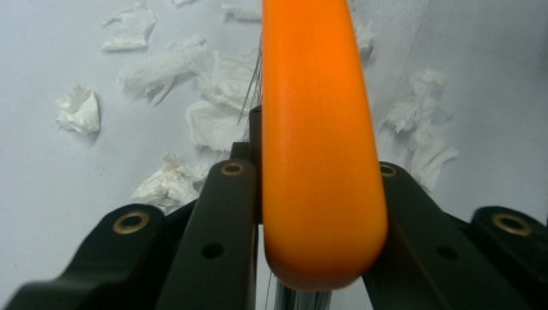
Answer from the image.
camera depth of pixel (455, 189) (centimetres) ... 17.6
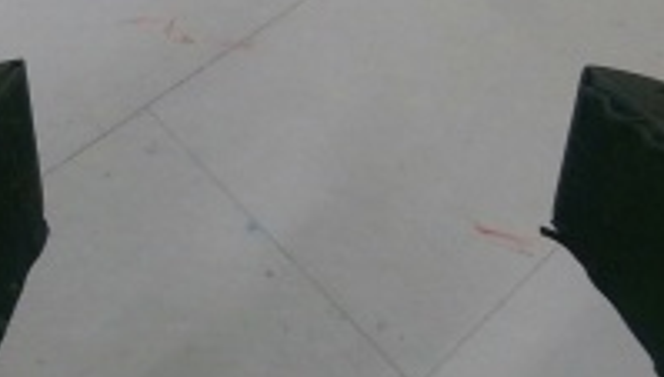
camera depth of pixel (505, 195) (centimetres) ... 17.8
